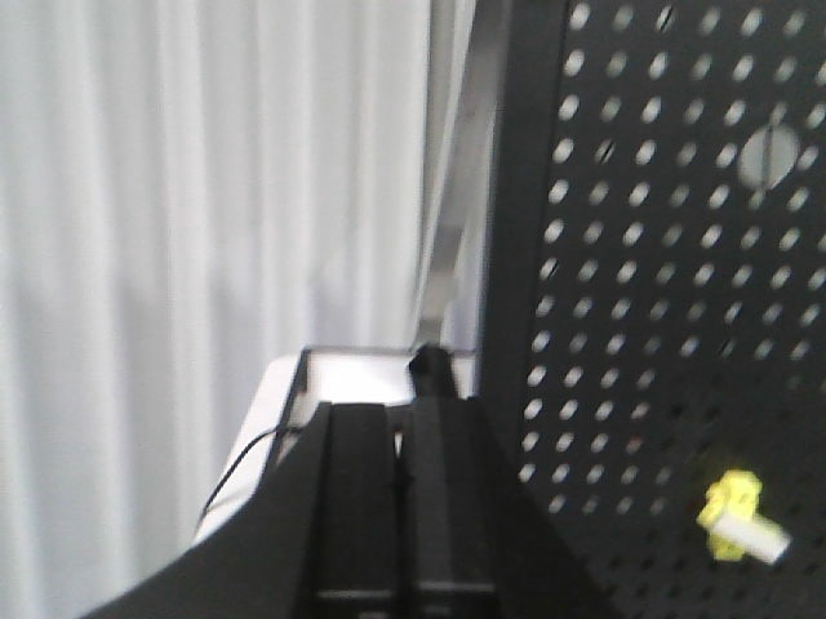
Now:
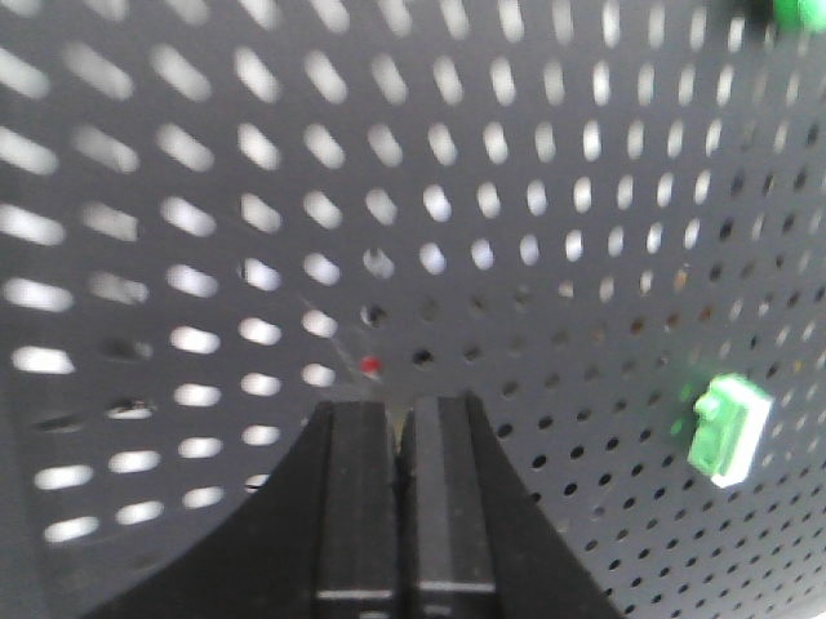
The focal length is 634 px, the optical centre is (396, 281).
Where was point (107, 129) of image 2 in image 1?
[600, 253]
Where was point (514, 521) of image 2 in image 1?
on the gripper
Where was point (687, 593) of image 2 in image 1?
out of view
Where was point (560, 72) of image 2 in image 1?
out of view
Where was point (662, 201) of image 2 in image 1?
out of view
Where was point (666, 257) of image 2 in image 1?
out of view
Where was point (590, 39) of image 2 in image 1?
out of view
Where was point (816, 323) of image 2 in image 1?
out of view
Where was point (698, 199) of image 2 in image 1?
out of view
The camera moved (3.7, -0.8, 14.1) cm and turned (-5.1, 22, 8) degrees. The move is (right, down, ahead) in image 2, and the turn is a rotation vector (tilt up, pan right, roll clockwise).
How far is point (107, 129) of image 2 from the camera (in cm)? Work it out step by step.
Match in image 1: (600, 253)
Lens distortion: small
Corrected for the turn = (600, 253) rotated by (5.1, -22, -8) degrees = (342, 188)
Parallax in x = 342 - 107 = 235 px
Pixels from centre = 342 - 396 = -54 px
Depth = (focal length · move right - pixels from centre · move ahead) / parallax = (634 · 3.7 - (-54) · 14.1) / 235 = (2345.8 - (-761.4)) / 235 = 3107.2 / 235 = 13.2 cm
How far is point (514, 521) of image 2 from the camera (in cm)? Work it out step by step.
Match in image 1: it moves with the camera, so can't triangulate
Estimated depth ≈ 8.1 cm
